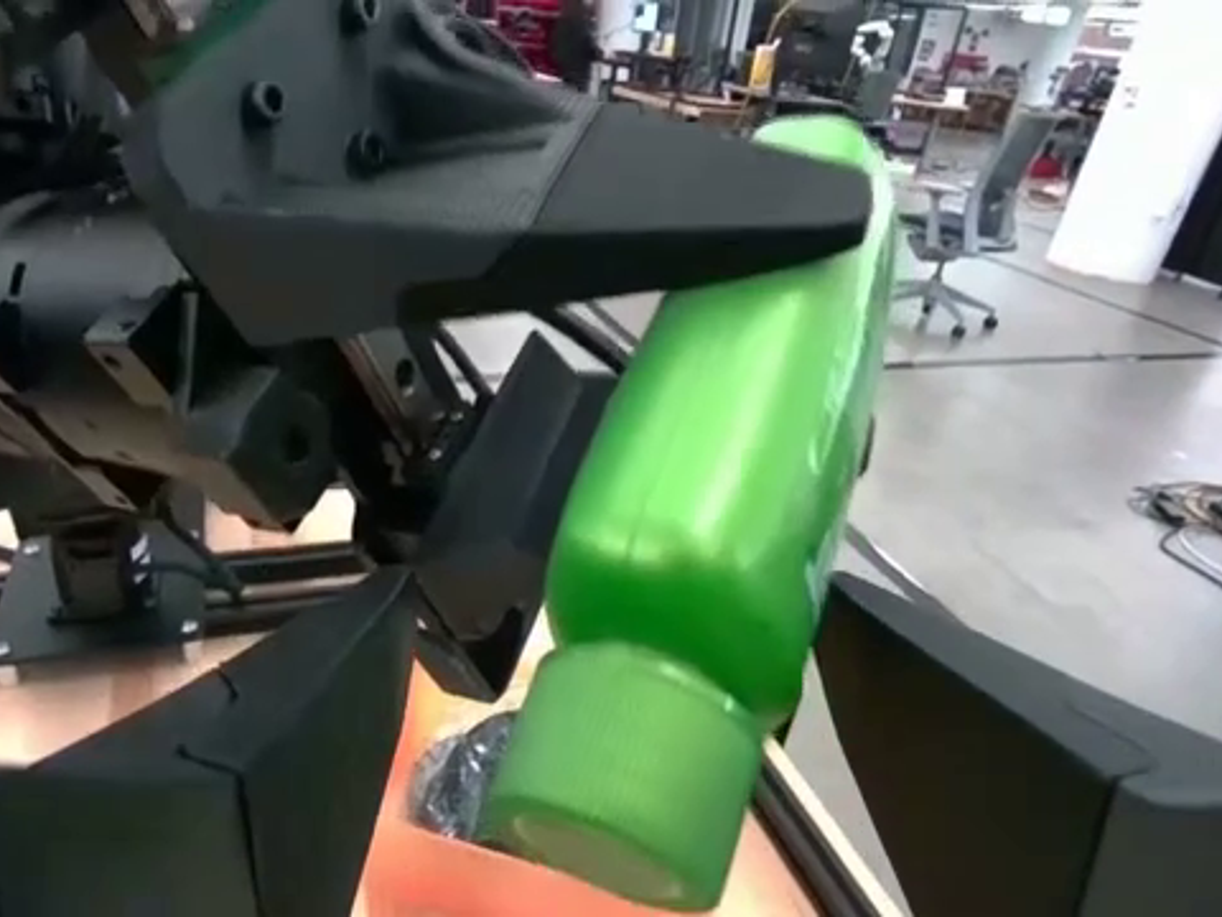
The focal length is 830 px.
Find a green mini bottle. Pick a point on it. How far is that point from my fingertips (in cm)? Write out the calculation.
Where the fingertips would meet: pixel (618, 604), depth ≈ 10.9 cm
Green mini bottle: pixel (716, 480), depth ≈ 7.9 cm
Ahead = object depth - fingertip depth = 7.9 - 10.9 = -3.0 cm
Right of the fingertips ≈ 0.6 cm
Down from the fingertips ≈ -1.7 cm
Straight-line distance = √(ahead² + right² + down²) = √((-3.0)² + 0.6² + (-1.7)²) = 3.5 cm
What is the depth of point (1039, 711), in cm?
6.8
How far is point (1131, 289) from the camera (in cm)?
593.2
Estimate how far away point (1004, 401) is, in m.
3.798
